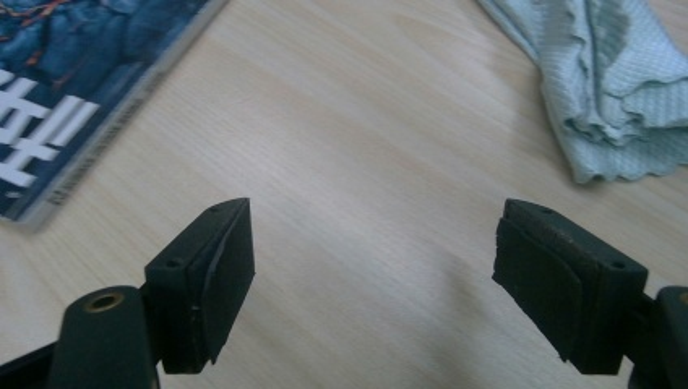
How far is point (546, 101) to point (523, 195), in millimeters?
46 mm

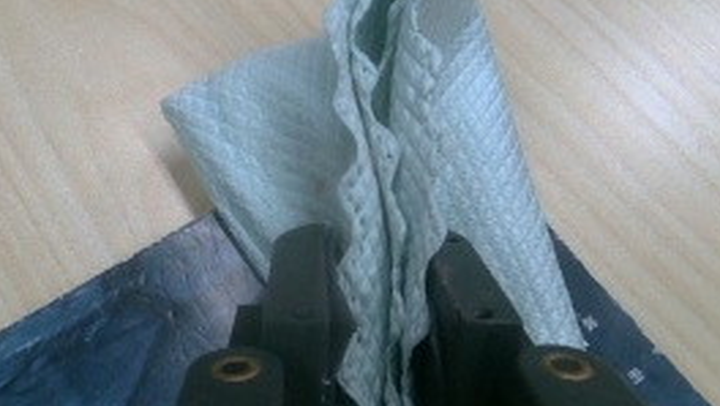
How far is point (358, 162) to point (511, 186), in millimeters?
31 mm

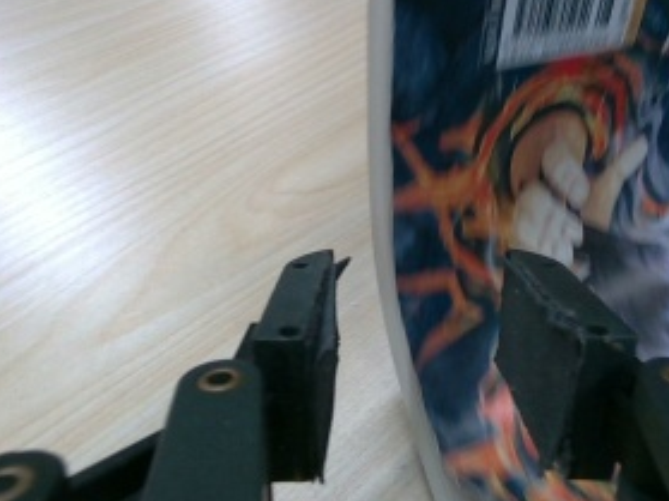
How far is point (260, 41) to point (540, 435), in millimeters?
288 mm

